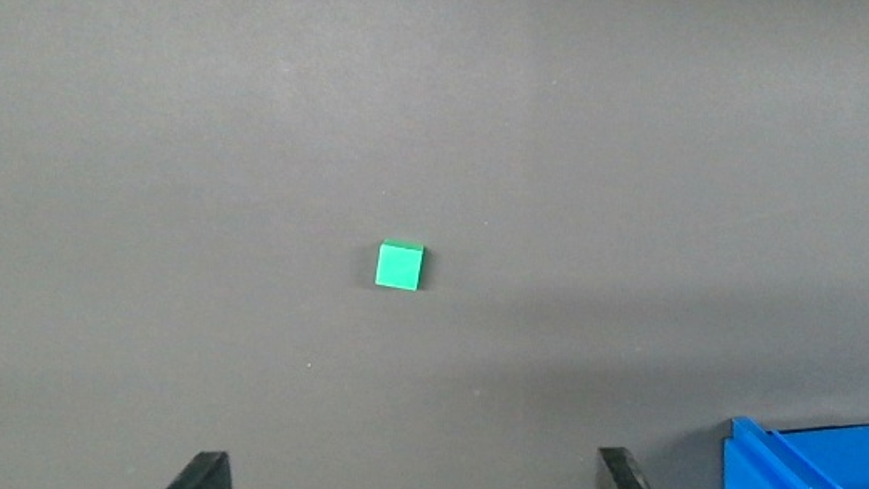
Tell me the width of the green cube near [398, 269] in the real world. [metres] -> Roughly 0.037 metres.
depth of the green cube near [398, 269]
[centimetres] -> Roughly 55.5 centimetres.
